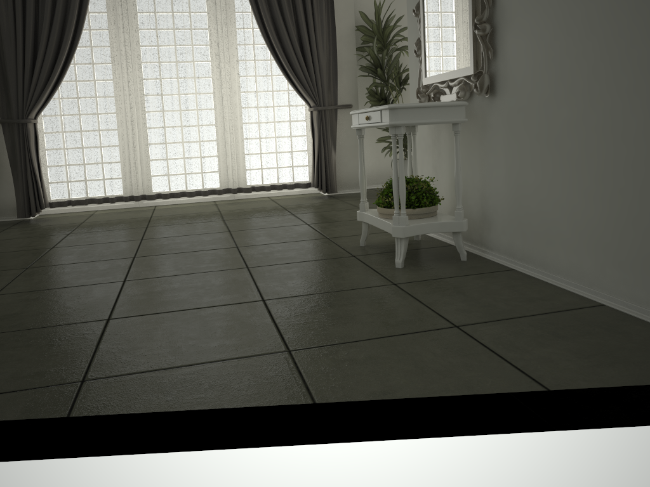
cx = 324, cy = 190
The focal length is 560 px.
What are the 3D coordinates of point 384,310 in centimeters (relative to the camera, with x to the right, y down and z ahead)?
(23, 46, 214)

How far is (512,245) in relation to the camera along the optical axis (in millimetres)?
2689

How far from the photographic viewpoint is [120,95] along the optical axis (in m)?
5.47

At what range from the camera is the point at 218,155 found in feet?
18.8

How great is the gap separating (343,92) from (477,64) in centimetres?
340

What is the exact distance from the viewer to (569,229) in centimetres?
228

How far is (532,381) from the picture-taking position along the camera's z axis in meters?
1.49

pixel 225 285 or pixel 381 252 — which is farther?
pixel 381 252

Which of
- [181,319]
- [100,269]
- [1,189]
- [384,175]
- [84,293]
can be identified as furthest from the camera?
[384,175]

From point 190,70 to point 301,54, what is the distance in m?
1.13

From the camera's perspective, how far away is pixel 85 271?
10.0 feet

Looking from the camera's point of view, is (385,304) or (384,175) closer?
(385,304)

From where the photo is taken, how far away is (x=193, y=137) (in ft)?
18.8

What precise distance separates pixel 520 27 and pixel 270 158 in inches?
146

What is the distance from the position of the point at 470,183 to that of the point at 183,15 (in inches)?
149

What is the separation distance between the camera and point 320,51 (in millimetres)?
5751

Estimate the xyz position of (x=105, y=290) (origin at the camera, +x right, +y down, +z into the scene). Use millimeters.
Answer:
(-1036, 472, 2640)

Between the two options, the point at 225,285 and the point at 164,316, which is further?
the point at 225,285

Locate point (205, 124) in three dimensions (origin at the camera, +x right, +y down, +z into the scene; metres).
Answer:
(-1.23, -0.68, 5.75)

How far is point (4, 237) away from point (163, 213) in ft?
4.47

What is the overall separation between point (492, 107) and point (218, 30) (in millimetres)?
3698

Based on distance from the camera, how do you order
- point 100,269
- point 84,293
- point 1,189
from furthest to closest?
point 1,189, point 100,269, point 84,293

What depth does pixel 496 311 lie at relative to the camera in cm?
207
